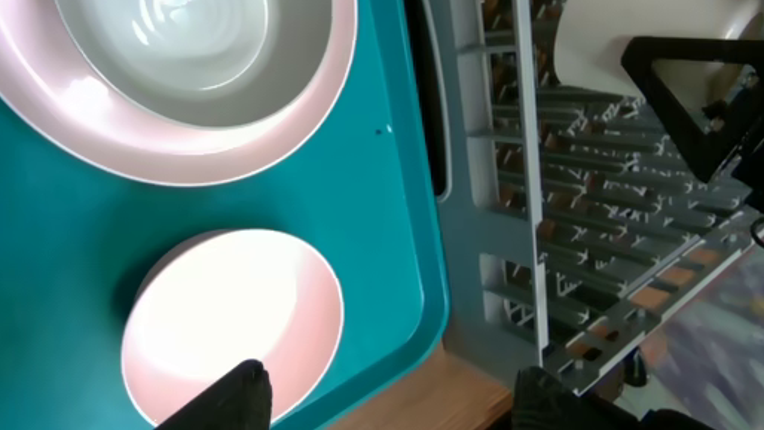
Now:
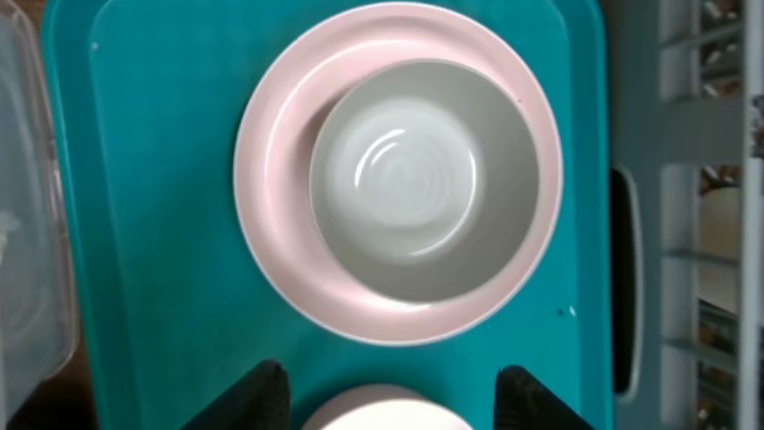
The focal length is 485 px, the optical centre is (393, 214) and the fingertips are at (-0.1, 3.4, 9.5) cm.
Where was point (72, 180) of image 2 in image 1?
out of view
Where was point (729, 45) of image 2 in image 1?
out of view
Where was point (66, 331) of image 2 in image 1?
out of view
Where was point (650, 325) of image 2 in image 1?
[455, 124]
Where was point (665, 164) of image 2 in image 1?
out of view
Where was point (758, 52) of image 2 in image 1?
out of view
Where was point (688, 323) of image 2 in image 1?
[485, 113]
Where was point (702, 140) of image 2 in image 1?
out of view
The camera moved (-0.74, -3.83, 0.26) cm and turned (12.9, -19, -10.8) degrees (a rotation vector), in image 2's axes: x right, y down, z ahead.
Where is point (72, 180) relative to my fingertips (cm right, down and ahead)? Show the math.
In image 1: out of view, so can't triangulate
Estimated depth ≈ 23.1 cm
Right of the camera ≈ -15.5 cm
Down from the camera ≈ -1.6 cm
From the fingertips = (right, down, depth) − fingertips = (-15.5, -1.6, 23.1) − (-0.1, 3.4, 9.5) = (-15.4, -5.0, 13.6) cm
Between the fingers? no
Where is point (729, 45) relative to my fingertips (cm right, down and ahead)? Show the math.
In image 1: out of view, so can't triangulate
Estimated depth ≈ 23.2 cm
Right of the camera ≈ 16.3 cm
Down from the camera ≈ -8.2 cm
From the fingertips = (right, down, depth) − fingertips = (16.3, -8.2, 23.2) − (-0.1, 3.4, 9.5) = (16.4, -11.6, 13.7) cm
Between the fingers? no
